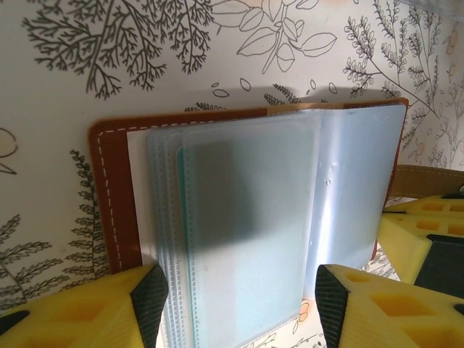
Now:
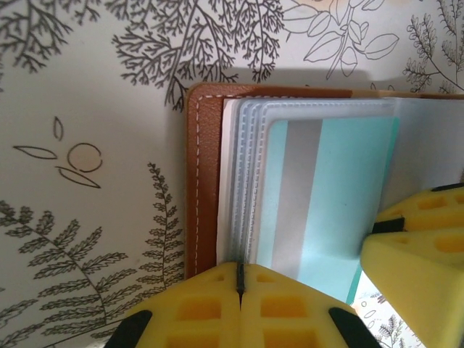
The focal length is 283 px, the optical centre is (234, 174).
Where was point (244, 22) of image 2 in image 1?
[170, 14]
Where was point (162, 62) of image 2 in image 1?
[81, 49]
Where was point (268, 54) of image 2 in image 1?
[198, 46]
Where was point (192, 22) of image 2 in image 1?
[113, 10]
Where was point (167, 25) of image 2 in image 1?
[84, 11]
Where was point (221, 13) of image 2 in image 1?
[144, 3]
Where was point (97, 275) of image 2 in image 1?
[16, 265]
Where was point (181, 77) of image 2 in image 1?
[103, 64]
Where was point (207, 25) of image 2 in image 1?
[130, 14]
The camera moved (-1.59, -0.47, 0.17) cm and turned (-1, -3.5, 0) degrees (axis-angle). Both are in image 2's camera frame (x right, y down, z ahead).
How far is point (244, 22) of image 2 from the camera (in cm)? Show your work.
Match in image 1: (170, 14)
Lens distortion: small
Corrected for the turn = (170, 14) rotated by (1, 3.5, 0) degrees = (187, 9)
Disparity in x = 187 - 244 = -57 px
Pixels from centre = 187 - 234 = -47 px
Depth = (focal length × move right - pixels from centre × move ahead) / disparity = (283 × (-1.59) - (-47) × 0.17) / (-57) = (-449.97 - (-7.99)) / (-57) = -441.98 / (-57) = 7.8 cm
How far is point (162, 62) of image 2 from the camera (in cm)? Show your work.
Match in image 1: (81, 49)
Lens distortion: small
Corrected for the turn = (81, 49) rotated by (1, 3.5, 0) degrees = (102, 47)
Disparity in x = 102 - 162 = -60 px
Pixels from centre = 102 - 234 = -132 px
Depth = (focal length × move right - pixels from centre × move ahead) / disparity = (283 × (-1.59) - (-132) × 0.17) / (-60) = (-449.97 - (-22.44)) / (-60) = -427.53 / (-60) = 7.1 cm
